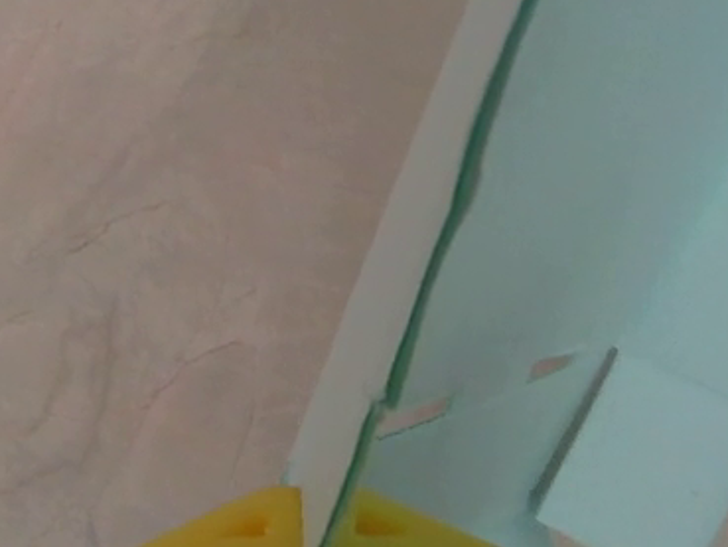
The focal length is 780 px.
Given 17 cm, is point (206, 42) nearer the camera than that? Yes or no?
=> no
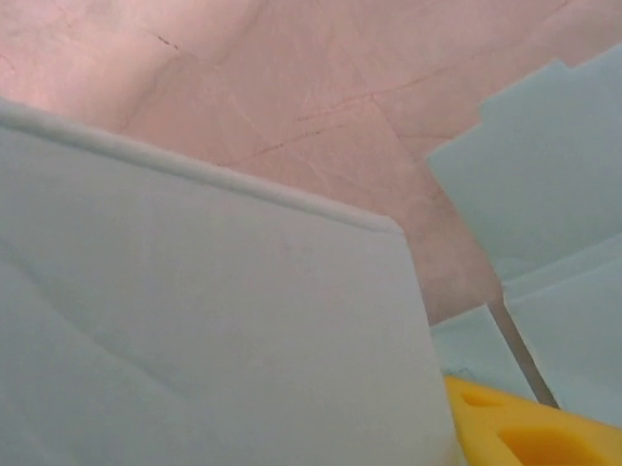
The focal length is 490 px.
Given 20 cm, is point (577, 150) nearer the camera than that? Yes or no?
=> yes
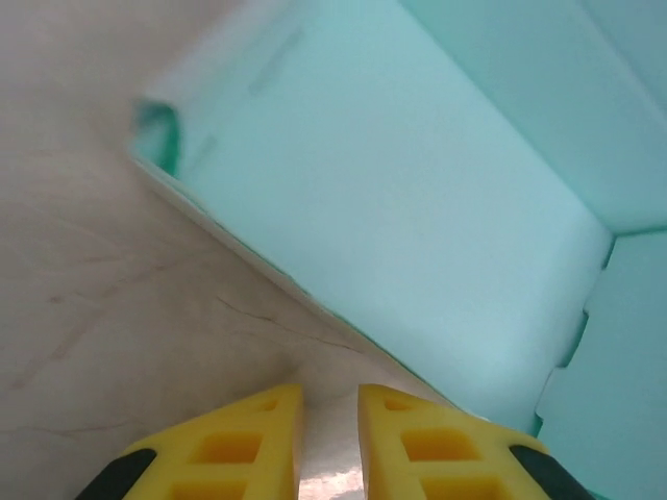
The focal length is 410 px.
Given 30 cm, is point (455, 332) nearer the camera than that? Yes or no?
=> yes
